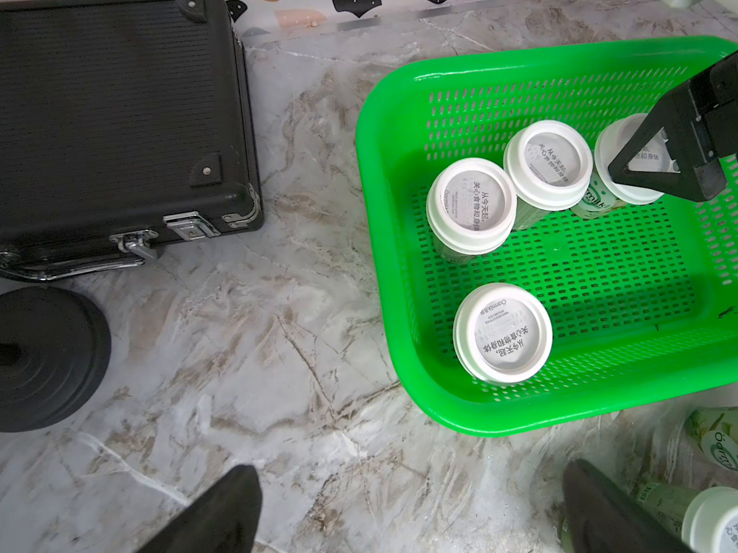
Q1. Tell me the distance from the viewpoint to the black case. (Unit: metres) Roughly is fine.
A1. 0.26

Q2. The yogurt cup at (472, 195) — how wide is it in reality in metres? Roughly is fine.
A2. 0.07

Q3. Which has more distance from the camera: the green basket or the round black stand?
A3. green basket

